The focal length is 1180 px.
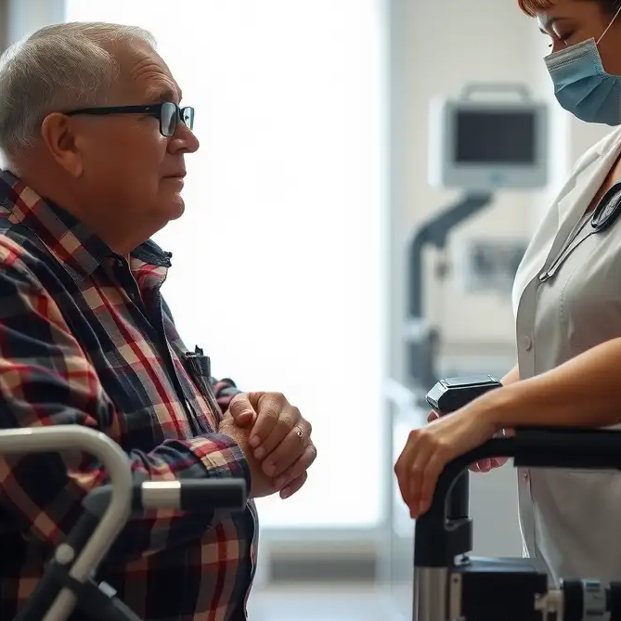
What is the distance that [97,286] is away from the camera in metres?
1.51

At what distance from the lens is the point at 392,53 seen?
178 inches

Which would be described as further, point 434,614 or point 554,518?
point 554,518

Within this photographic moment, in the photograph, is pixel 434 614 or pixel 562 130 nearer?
pixel 434 614

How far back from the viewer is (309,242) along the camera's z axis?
4654 mm

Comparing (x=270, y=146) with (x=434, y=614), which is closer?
(x=434, y=614)

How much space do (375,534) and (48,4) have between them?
2.39 m

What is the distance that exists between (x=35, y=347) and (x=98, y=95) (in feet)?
1.29

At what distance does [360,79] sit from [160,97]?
10.4 feet

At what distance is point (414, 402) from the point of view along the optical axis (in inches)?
137

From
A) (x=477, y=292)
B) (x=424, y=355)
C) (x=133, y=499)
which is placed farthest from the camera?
(x=477, y=292)

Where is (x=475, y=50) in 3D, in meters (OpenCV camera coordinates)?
(0.64, -1.01, 4.53)

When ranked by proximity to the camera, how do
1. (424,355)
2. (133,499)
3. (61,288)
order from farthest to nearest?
(424,355), (61,288), (133,499)

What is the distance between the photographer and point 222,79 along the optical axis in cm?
462

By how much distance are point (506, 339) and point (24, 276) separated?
3.43 meters

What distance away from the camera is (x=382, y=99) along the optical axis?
457 cm

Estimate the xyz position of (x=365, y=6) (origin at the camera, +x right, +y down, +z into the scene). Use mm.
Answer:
(217, -1209, 4643)

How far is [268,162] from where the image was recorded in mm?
4640

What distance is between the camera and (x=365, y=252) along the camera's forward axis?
4.66 metres

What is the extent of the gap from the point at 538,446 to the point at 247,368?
352 cm

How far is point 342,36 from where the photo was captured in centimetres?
465

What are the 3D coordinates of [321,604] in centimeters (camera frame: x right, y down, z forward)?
(4, 105, 425)

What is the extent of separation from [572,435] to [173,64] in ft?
12.1
